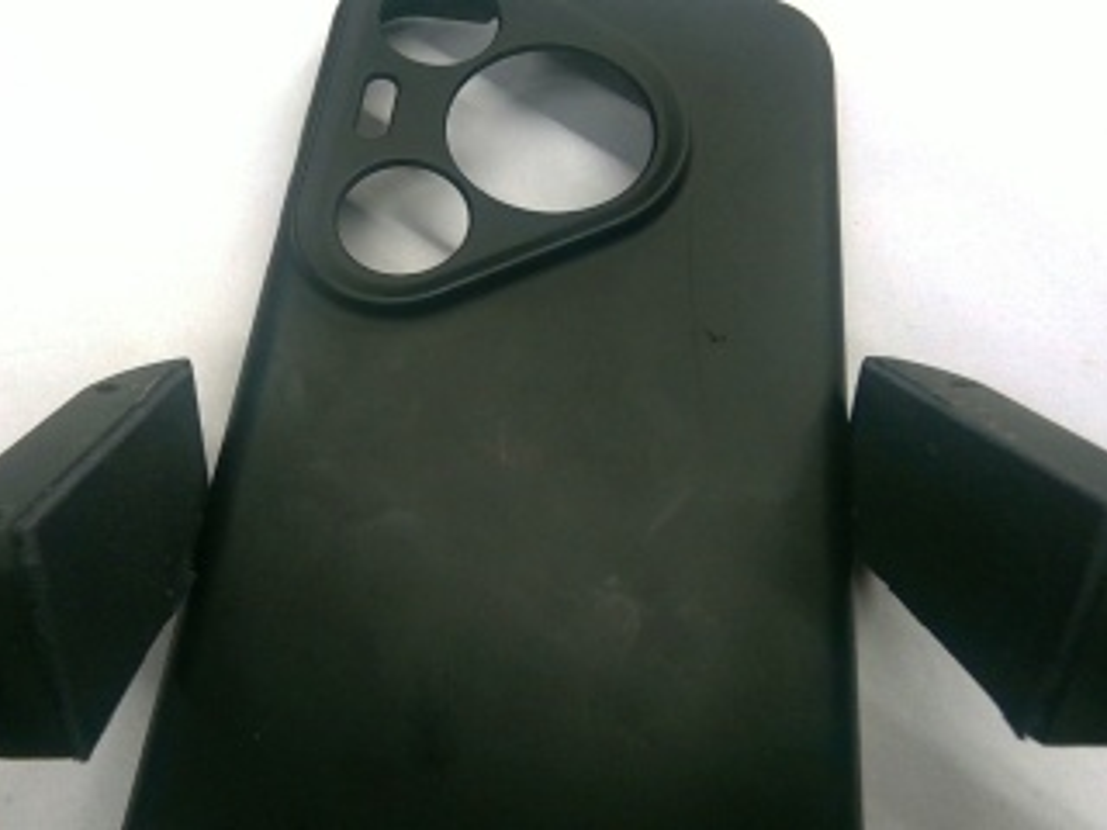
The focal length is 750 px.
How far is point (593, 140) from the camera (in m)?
0.115
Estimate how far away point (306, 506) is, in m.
0.086
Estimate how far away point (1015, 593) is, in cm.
6.4
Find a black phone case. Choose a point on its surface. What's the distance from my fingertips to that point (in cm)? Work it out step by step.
Where the fingertips would meet: at (528, 472), depth ≈ 11.2 cm
Black phone case: at (517, 624), depth ≈ 8.2 cm
Forward = object depth − fingertip depth = 8.2 − 11.2 = -3.0 cm
Right of the fingertips ≈ -0.4 cm
Down from the fingertips ≈ 1.4 cm
Straight-line distance = √(forward² + right² + down²) = √((-3.0)² + (-0.4)² + 1.4²) = 3.3 cm
